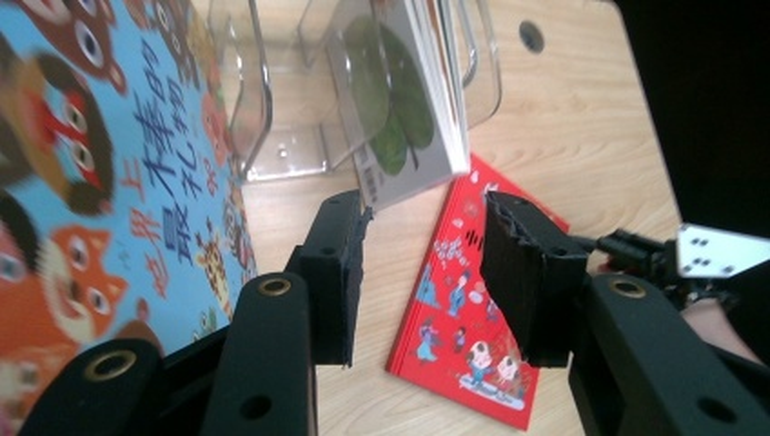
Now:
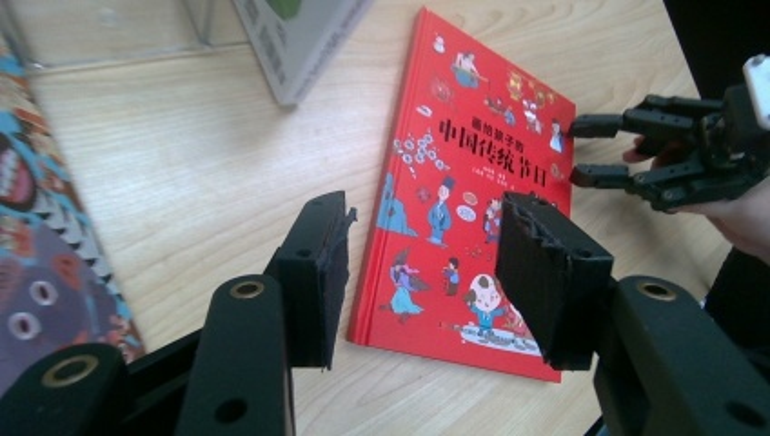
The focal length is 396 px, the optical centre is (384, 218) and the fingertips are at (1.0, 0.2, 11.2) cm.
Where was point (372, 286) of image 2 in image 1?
[407, 337]
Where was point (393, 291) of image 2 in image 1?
[419, 343]
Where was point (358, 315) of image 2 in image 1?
[395, 354]
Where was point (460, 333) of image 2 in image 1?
[459, 380]
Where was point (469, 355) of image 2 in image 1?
[463, 396]
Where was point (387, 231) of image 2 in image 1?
[421, 302]
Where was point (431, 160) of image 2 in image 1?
[457, 258]
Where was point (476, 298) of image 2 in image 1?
[474, 358]
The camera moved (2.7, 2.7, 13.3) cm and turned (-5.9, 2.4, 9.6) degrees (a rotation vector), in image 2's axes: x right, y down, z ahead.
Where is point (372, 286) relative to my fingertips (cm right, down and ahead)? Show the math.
In image 1: (407, 337)
Lens distortion: small
Without the rotation = (407, 337) rotated by (5.9, -2.4, -9.6) degrees = (406, 290)
Parallax in x = 406 - 372 = 34 px
Pixels from centre = 406 - 384 = 22 px
Depth = (focal length * move right - pixels from centre * move ahead) / parallax = (396 * 2.7 - 22 * 13.3) / 34 = (1069.2 - 292.6) / 34 = 776.6 / 34 = 22.8 cm
Right of the camera = (x - centre x) * depth / focal length = (372 - 384) * 22.8 / 396 = -0.7 cm
Down from the camera = (y - centre y) * depth / focal length = (286 - 218) * 22.8 / 396 = 3.9 cm
From the fingertips = (right, down, depth) - fingertips = (-0.7, 3.9, 22.8) - (1.0, 0.2, 11.2) = (-1.7, 3.7, 11.6) cm
Is that point where the fingertips would close? no
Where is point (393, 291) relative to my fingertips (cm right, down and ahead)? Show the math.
In image 1: (419, 343)
Lens distortion: small
Without the rotation = (419, 343) rotated by (5.9, -2.4, -9.6) degrees = (418, 293)
Parallax in x = 418 - 393 = 25 px
Pixels from centre = 418 - 384 = 34 px
Depth = (focal length * move right - pixels from centre * move ahead) / parallax = (396 * 2.7 - 34 * 13.3) / 25 = (1069.2 - 452.2) / 25 = 617 / 25 = 24.7 cm
Right of the camera = (x - centre x) * depth / focal length = (393 - 384) * 24.7 / 396 = 0.6 cm
Down from the camera = (y - centre y) * depth / focal length = (291 - 218) * 24.7 / 396 = 4.6 cm
From the fingertips = (right, down, depth) - fingertips = (0.6, 4.6, 24.7) - (1.0, 0.2, 11.2) = (-0.4, 4.4, 13.5) cm
Is that point where the fingertips would close? no
